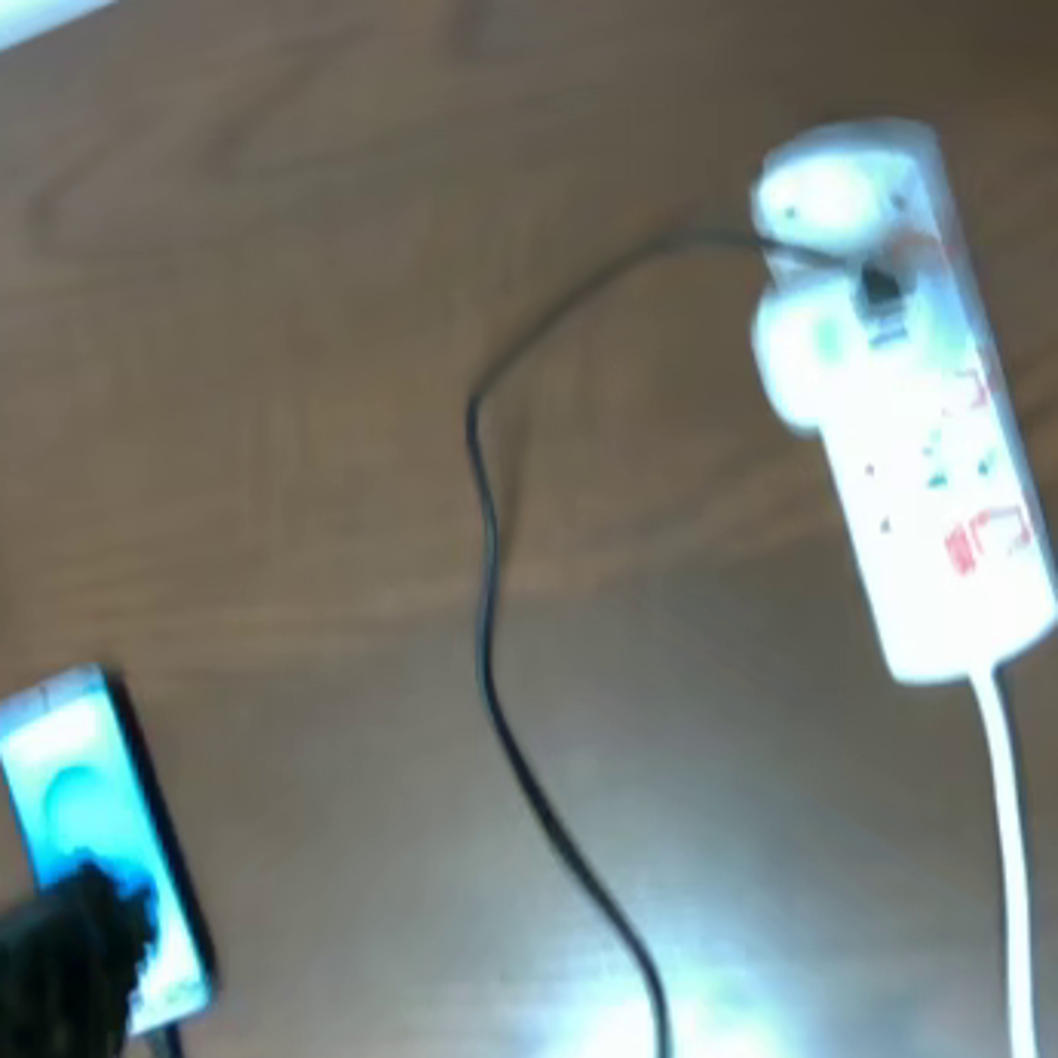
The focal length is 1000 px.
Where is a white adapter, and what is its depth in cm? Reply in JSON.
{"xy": [875, 338], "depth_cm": 34.8}
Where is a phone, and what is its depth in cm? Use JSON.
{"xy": [78, 768], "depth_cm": 47.6}
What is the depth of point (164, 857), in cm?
46.3
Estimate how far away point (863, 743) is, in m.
0.40
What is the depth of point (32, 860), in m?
0.48
